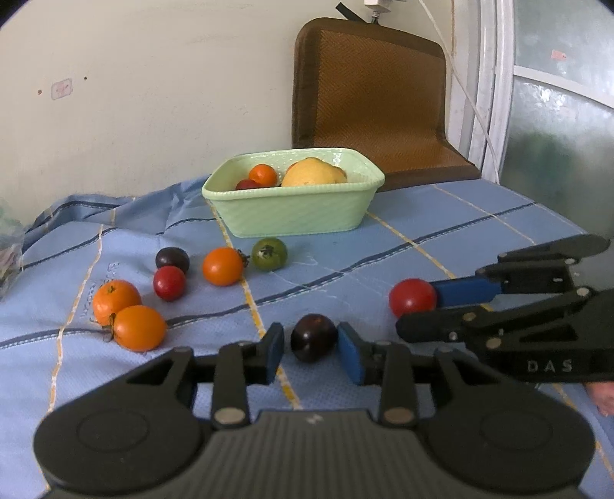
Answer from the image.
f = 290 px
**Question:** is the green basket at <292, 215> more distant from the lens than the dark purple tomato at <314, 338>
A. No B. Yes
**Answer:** B.

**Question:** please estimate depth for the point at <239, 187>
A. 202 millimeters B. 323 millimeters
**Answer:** B.

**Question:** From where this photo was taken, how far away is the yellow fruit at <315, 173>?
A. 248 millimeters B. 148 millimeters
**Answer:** A.

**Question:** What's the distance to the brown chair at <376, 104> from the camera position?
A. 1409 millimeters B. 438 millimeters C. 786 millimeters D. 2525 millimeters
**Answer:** B.

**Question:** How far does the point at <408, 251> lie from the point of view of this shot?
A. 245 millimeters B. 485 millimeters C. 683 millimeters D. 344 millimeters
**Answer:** A.

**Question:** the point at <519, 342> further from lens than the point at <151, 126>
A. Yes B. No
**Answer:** B.

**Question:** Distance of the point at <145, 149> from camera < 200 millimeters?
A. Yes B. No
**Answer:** B.

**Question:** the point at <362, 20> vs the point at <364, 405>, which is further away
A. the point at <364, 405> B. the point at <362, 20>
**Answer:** B.

